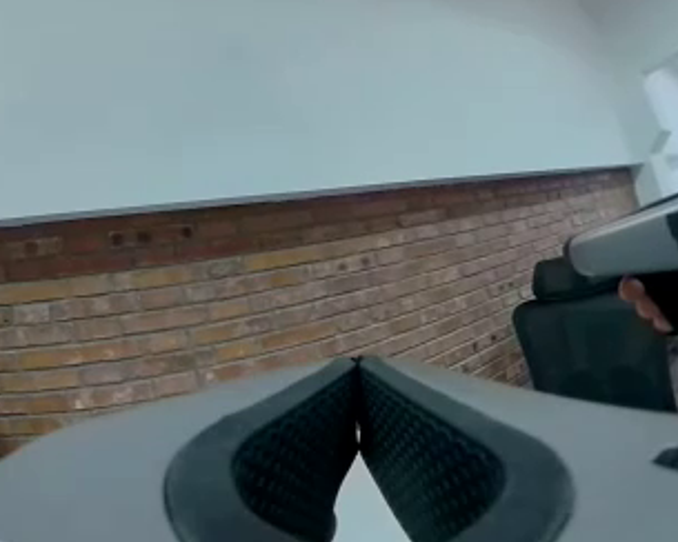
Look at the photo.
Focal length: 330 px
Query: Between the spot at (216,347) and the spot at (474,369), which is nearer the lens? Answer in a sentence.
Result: The spot at (216,347) is closer.
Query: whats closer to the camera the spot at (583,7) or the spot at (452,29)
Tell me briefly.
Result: Closer: the spot at (452,29)
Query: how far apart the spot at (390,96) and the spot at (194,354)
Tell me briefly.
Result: Close to 39.4 inches.
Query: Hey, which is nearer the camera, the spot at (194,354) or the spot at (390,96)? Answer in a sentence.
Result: The nearer one is the spot at (194,354).
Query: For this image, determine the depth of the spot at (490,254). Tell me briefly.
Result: Approximately 51.4 inches.
